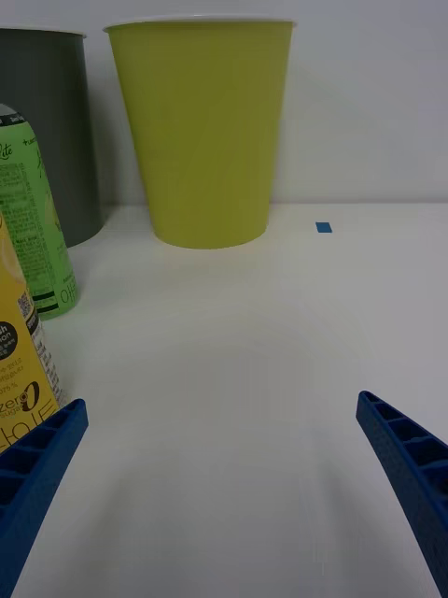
Q1. Which sits in front relative to the camera, pixel <336, 326> or pixel <69, 127>? Reply in plain English.
A1. Looks like pixel <336, 326>.

Q2. Could you check which is nearer to the camera, pixel <429, 24> or pixel <418, 276>? Reply in plain English.
A2. Pixel <418, 276> is the nearer one.

Q3. Along the viewing direction, how far away is pixel <182, 63>? Report lengths in centimeters. Reply in plain English.
A3. 33.6 cm or so.

Q4. how far away is pixel <31, 365> from the camera in this shot
Report lengths in centimeters. Reply in plain English.
A4. Roughly 20.2 cm.

